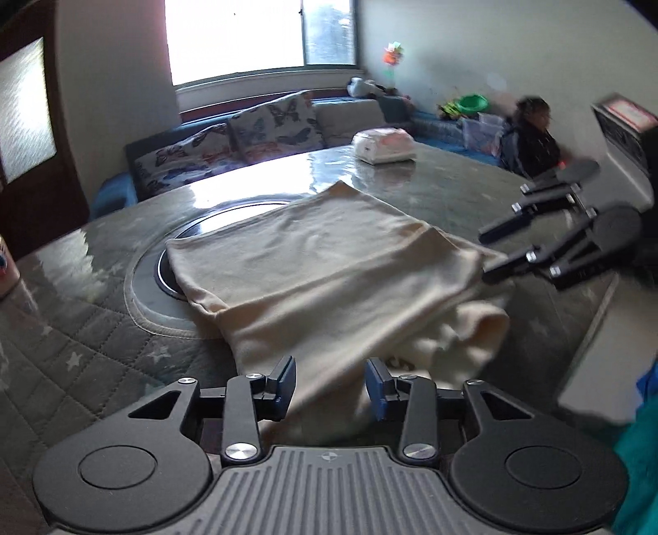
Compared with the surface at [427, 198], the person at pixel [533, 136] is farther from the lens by 74.1 centimeters.
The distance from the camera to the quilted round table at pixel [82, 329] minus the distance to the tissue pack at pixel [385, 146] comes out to -33.5 centimeters.
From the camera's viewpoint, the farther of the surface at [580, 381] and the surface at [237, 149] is the surface at [237, 149].
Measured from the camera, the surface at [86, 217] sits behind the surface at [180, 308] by 121.0 centimeters.
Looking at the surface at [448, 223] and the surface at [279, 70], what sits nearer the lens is the surface at [448, 223].
